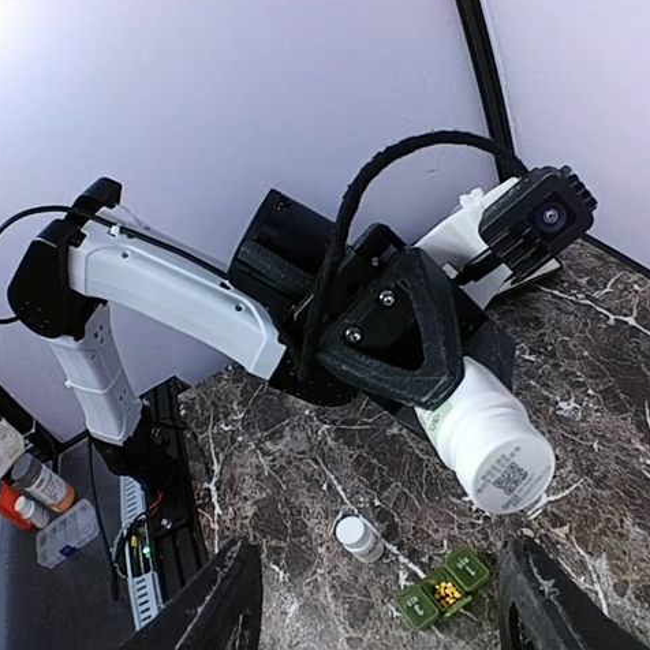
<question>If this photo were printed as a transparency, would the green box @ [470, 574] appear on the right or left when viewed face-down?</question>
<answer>Left.</answer>
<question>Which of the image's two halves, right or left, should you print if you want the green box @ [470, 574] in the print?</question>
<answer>Right.</answer>
